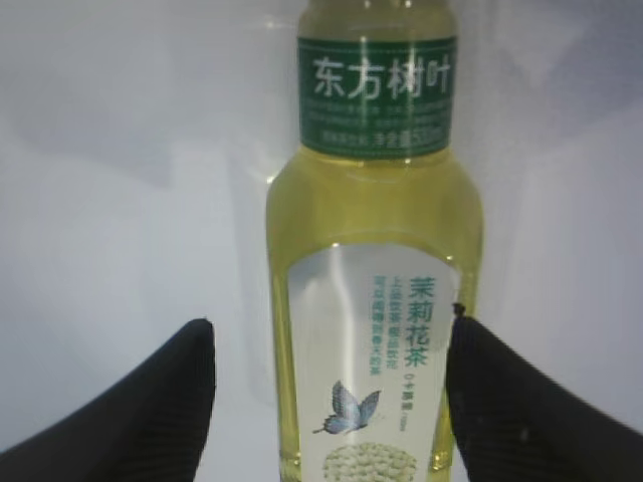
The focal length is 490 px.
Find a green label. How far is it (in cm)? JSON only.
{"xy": [376, 99], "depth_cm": 11.4}
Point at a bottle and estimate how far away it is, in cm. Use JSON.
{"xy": [374, 213], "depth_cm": 12.0}
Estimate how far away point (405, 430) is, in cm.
14.5
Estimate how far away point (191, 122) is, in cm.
17.1
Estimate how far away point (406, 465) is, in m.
0.15
